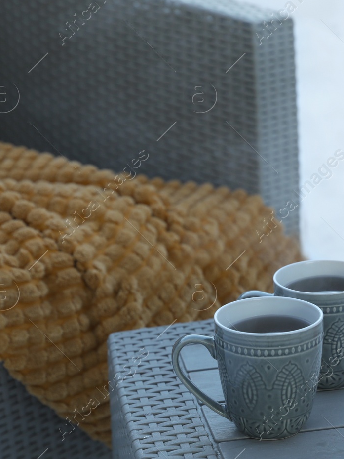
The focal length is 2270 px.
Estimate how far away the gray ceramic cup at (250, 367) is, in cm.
196.5
